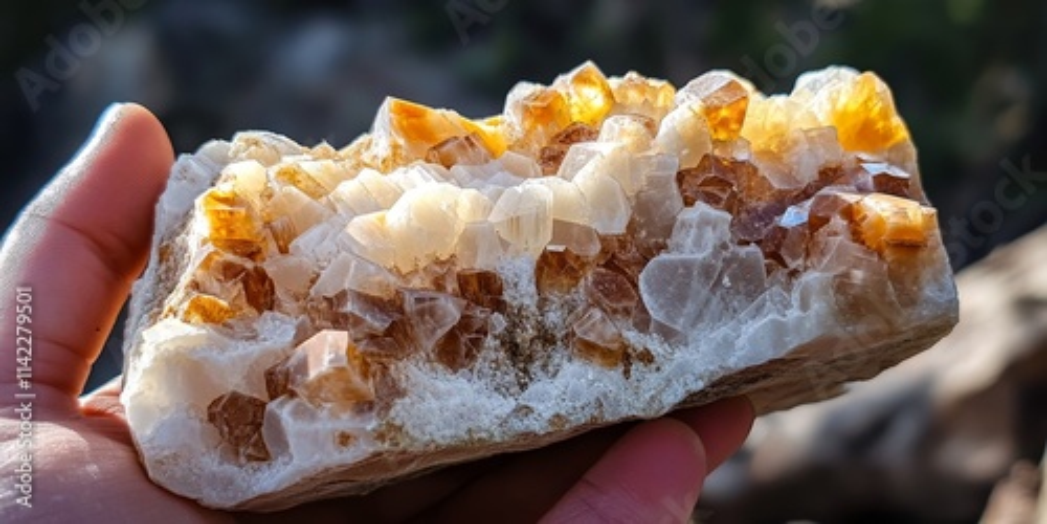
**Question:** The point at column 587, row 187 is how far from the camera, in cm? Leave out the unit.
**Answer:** 33.1

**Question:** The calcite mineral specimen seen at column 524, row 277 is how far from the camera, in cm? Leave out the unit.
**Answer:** 32.9

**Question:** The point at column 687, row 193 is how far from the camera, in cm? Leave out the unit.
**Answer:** 34.0

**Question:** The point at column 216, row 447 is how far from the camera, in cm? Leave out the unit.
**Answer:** 31.9

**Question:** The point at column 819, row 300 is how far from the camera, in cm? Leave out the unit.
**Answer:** 32.7

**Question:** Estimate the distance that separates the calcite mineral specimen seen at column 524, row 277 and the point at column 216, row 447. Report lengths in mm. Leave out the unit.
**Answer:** 60

